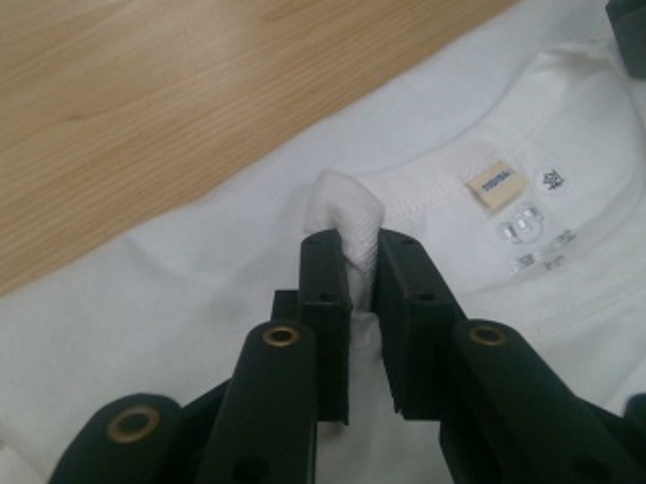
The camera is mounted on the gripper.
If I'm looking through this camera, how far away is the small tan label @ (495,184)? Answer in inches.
Approximately 5.5 inches.
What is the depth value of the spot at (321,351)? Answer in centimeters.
About 7.5 centimeters from the camera.
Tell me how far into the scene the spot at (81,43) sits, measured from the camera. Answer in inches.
It's roughly 7.0 inches from the lens.
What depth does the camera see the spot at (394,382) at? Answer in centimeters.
Its depth is about 8.1 centimeters.
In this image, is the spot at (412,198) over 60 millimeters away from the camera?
Yes.
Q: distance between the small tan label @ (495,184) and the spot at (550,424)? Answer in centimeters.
I get 9.9 centimeters.
